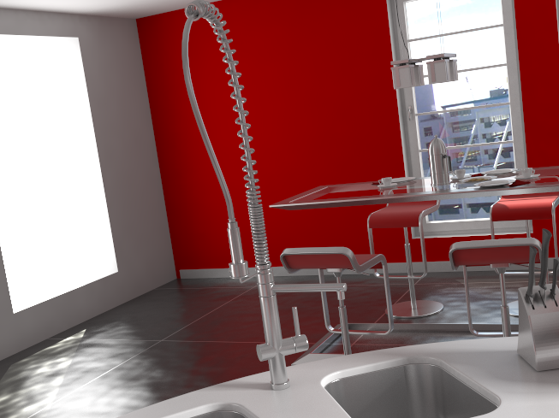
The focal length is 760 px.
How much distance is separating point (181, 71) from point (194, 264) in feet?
6.25

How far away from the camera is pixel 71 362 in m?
5.31

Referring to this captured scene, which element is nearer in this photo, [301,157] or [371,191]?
[371,191]

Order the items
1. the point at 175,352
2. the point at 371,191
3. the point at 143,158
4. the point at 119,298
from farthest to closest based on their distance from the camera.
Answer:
the point at 143,158, the point at 119,298, the point at 175,352, the point at 371,191

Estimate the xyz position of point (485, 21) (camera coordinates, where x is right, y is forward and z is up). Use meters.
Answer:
(1.65, 6.15, 1.50)

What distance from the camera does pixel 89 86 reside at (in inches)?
264

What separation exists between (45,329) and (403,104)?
3.51 m

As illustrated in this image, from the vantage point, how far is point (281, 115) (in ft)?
22.7

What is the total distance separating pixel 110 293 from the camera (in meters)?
6.77

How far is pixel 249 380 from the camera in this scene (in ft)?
6.31

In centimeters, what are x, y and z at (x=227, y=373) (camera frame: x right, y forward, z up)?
(-32, 463, -102)

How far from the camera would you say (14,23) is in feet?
19.6

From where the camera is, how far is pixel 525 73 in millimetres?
5969

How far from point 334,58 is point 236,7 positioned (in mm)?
1055

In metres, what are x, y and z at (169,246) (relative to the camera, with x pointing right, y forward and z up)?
(-1.11, 7.66, -0.38)

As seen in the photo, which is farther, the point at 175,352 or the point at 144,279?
the point at 144,279

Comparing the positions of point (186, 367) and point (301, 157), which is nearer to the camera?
point (186, 367)

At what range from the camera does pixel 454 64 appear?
14.3 ft

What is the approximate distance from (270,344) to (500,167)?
16.0 ft

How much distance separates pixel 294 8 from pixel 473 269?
8.96ft

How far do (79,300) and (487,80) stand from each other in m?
3.85

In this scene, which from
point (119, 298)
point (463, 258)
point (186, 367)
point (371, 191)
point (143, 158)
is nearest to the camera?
point (463, 258)

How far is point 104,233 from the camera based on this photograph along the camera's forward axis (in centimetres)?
688
